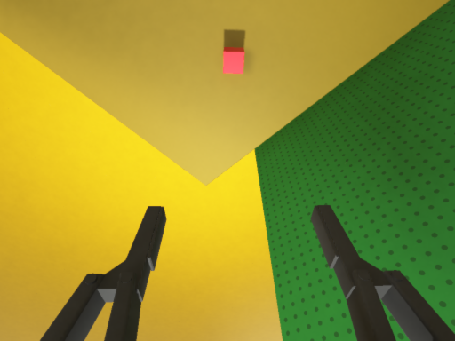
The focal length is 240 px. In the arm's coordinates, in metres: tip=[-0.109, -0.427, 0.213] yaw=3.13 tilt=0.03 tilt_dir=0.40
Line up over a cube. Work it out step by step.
Cube: at (233, 59)
Where the gripper would land: (233, 72)
Error right in the picture ≈ -0.001 m
Error up in the picture ≈ 0.025 m
Picture right, in the arm's axes = (cos(yaw), sin(yaw)) = (cos(3.13), sin(3.13)) = (-1.000, 0.012)
Picture up, in the arm's axes = (-sin(yaw), cos(yaw)) = (-0.012, -1.000)
Move = error right · picture right + error up · picture up = -0.001 · (-1.000, 0.012) + 0.025 · (-0.012, -1.000) = (0.001, -0.025) m
New position = tip + move = (-0.109, -0.427) + (0.001, -0.025) = (-0.108, -0.452) m
Distance to move = √(0.001² + (-0.025)²) = 0.025 m
Already lined up (within 0.02 m)? 0.025 ≥ 0.02, so no
